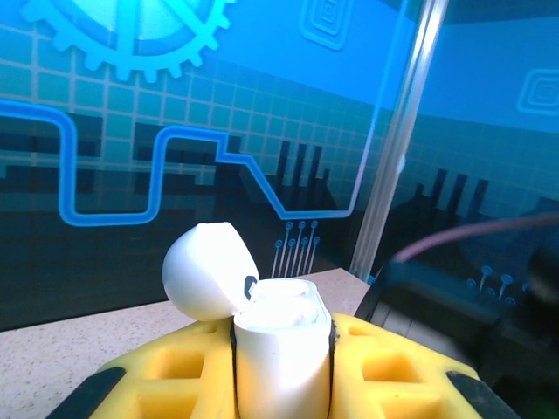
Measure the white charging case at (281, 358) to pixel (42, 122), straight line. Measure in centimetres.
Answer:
approximately 46.3 cm
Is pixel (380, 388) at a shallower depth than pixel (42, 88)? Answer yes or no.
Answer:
yes
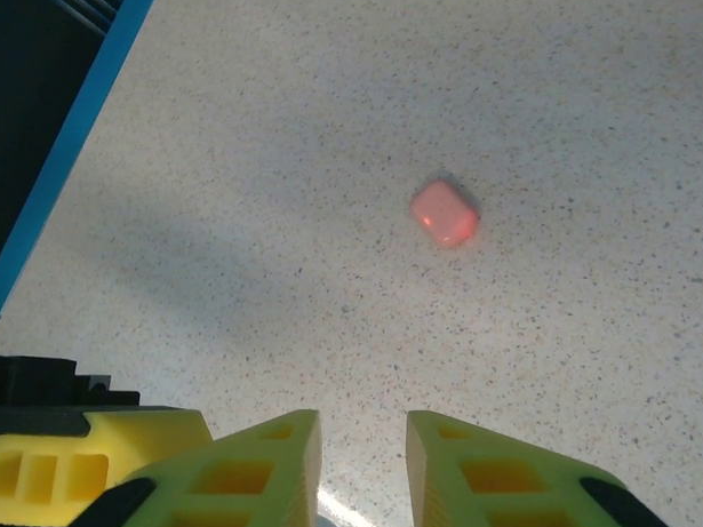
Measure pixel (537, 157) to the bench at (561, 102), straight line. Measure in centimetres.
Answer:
approximately 5.4 cm
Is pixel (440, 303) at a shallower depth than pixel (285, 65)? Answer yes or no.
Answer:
yes
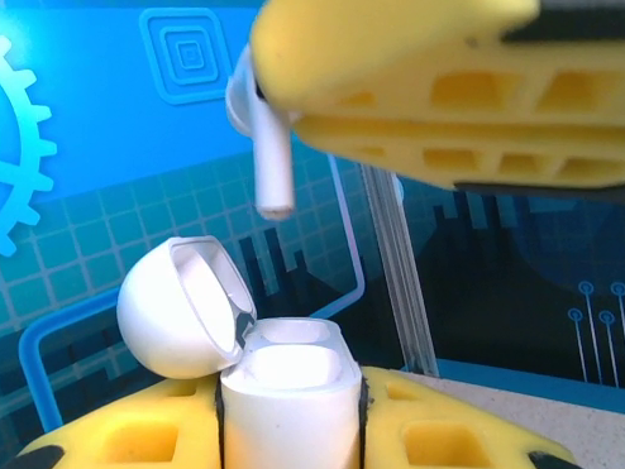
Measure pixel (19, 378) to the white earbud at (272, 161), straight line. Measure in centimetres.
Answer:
approximately 48.9 cm
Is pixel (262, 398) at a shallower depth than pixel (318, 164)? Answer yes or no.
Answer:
yes
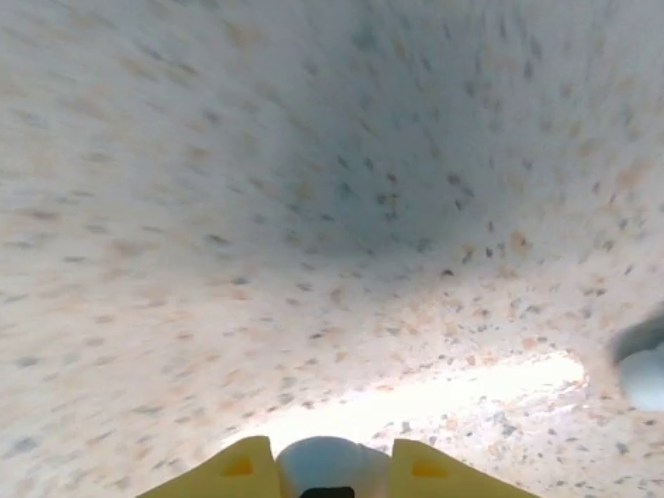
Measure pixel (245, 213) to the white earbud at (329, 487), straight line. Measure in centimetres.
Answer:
approximately 6.2 cm
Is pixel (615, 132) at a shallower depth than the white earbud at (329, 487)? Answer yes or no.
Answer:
no
